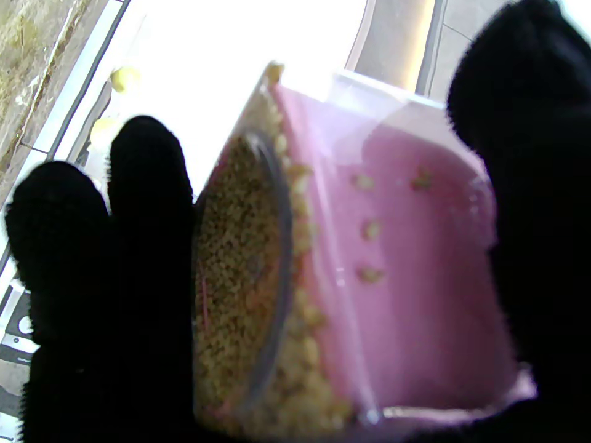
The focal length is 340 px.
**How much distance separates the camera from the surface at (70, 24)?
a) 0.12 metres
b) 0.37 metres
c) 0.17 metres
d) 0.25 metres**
b

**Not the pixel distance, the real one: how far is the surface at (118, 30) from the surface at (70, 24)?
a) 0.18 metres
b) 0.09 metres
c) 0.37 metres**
b

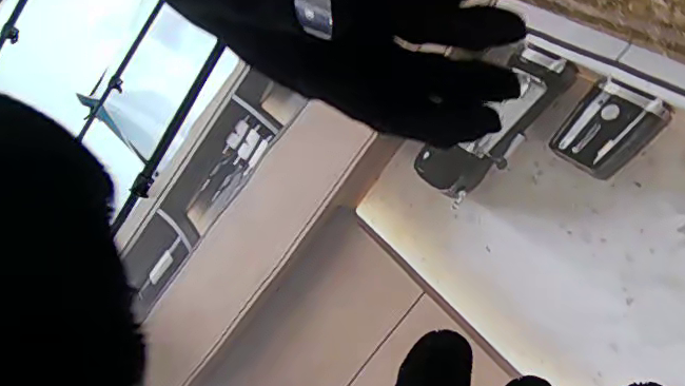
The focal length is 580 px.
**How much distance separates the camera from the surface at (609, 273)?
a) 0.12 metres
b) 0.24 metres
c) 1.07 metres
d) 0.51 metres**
d

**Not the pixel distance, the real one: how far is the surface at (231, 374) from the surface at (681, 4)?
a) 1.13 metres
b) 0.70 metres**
b

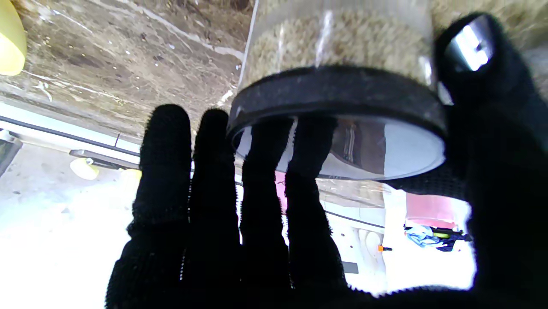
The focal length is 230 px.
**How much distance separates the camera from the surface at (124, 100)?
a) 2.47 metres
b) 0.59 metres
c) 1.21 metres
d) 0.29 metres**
d

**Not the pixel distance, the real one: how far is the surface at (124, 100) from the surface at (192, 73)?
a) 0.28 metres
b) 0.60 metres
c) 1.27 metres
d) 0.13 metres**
d

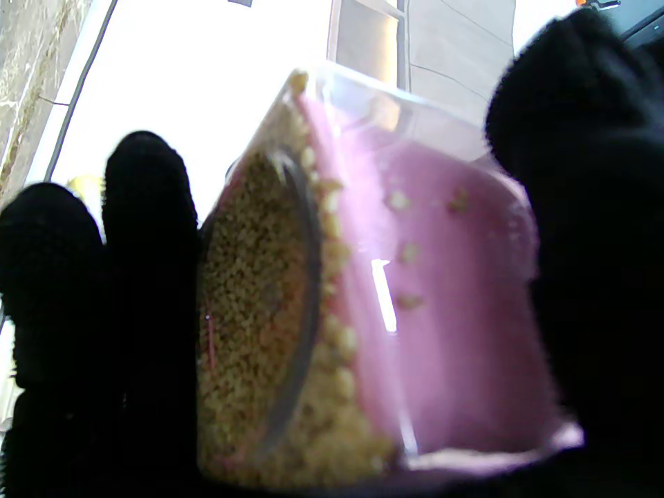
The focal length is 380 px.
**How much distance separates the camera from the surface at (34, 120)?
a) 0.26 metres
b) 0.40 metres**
b

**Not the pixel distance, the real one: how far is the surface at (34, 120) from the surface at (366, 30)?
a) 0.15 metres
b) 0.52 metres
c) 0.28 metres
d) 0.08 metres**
b

